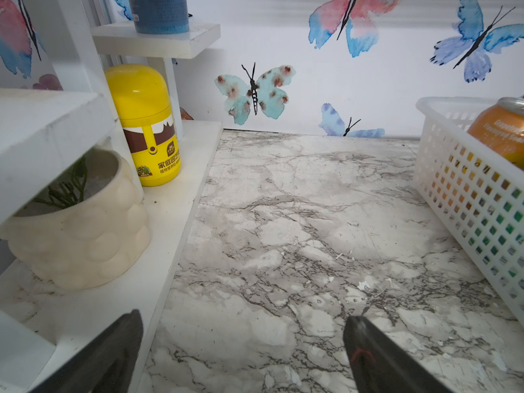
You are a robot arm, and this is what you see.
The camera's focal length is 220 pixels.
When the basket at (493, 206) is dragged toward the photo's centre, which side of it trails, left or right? right
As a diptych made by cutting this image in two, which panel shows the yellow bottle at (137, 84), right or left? left
